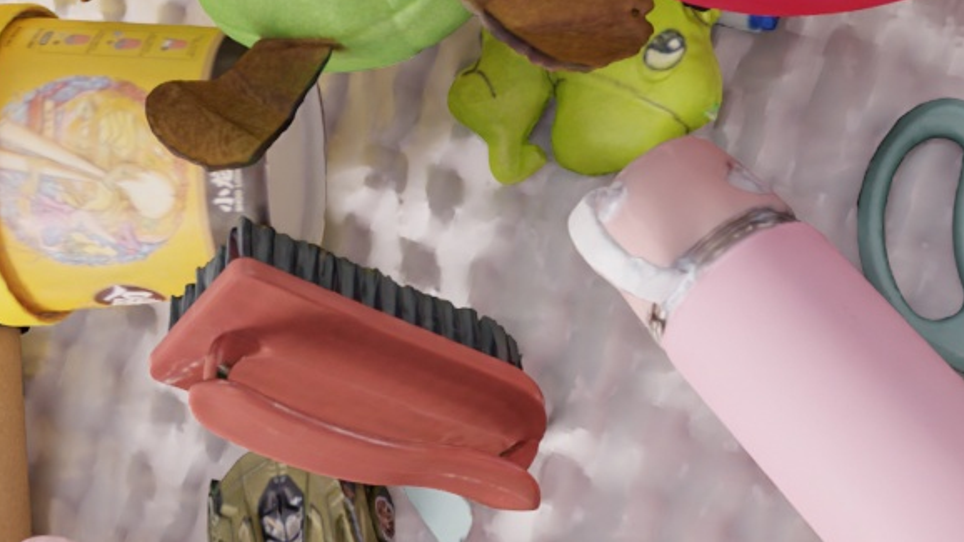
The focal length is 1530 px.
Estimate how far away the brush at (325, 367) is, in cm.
52.8
